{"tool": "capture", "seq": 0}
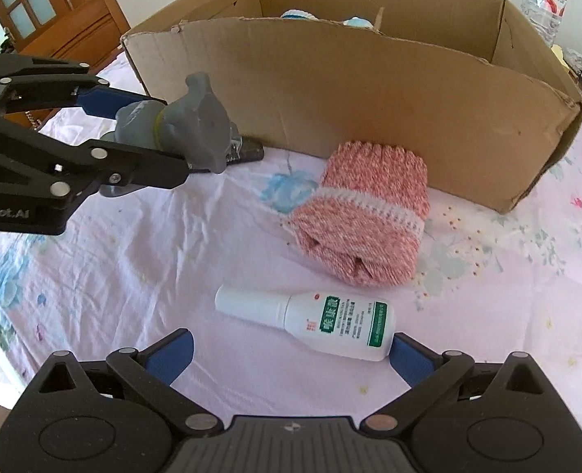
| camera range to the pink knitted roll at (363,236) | 0.143 meters |
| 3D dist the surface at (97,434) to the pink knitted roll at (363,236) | 0.131 meters |
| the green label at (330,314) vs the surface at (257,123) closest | the green label at (330,314) |
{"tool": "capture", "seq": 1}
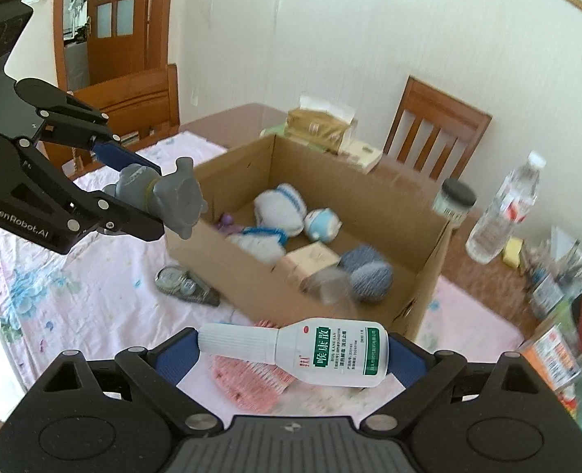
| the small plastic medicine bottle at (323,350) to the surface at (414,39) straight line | 1.349 meters |
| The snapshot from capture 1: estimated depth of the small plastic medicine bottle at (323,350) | 0.113 meters |
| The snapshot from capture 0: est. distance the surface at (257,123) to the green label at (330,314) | 0.137 meters |
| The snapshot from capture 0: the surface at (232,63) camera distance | 0.156 meters |
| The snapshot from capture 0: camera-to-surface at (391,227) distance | 0.144 meters |
